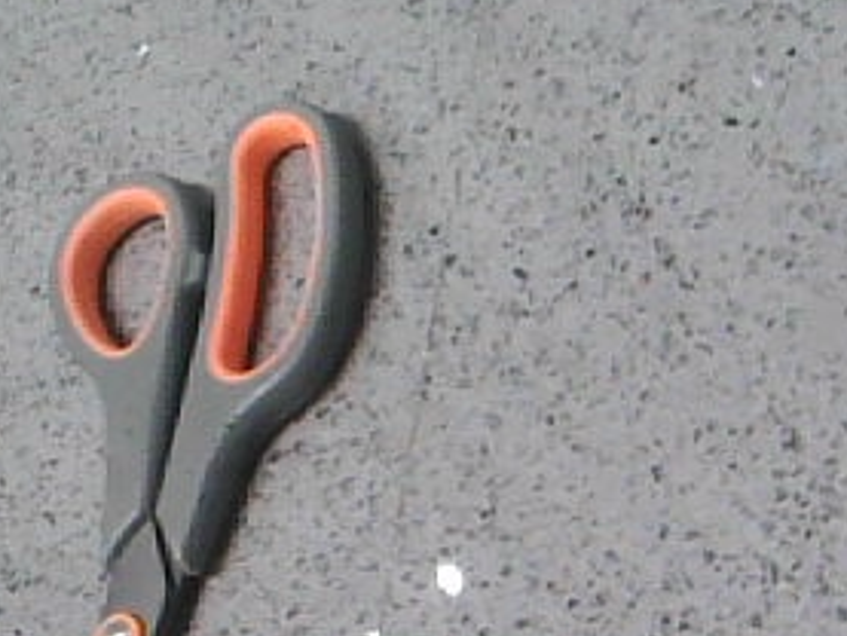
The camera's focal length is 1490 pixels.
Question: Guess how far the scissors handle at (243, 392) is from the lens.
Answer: 29.9 cm

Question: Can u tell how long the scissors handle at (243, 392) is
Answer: 8.6 cm

